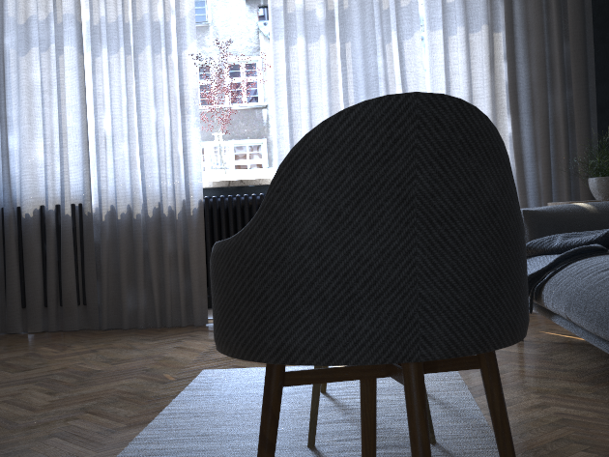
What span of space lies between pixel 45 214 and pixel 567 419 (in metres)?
3.50

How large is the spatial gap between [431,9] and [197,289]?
6.84 feet

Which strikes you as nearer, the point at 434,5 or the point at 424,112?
the point at 424,112

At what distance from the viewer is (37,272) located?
16.5 feet

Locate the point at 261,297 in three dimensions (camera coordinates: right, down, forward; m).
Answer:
(-0.08, 0.12, 1.53)

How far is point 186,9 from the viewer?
16.1ft

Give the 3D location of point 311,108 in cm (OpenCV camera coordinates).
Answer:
(4, -68, 486)

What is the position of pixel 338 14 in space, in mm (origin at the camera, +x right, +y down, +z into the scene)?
(195, -1221, 4836)

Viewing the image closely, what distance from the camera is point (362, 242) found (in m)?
1.45

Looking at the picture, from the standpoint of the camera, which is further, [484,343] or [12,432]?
[12,432]

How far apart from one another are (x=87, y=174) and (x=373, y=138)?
382 centimetres

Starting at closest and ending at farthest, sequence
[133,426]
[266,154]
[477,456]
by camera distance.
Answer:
[477,456] → [133,426] → [266,154]

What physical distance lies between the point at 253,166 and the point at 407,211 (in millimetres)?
3931

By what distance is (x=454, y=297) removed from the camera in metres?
1.48

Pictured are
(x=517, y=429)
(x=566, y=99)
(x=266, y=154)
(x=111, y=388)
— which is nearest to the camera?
(x=517, y=429)

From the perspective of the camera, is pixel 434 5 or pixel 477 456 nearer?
pixel 477 456

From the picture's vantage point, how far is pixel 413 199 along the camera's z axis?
1439 mm

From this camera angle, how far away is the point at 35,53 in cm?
505

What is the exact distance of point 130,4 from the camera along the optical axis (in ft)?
16.3

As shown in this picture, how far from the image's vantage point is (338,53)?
488 centimetres

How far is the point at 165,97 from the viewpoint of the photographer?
16.2ft

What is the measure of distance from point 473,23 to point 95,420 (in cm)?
315

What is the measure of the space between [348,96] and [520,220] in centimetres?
330
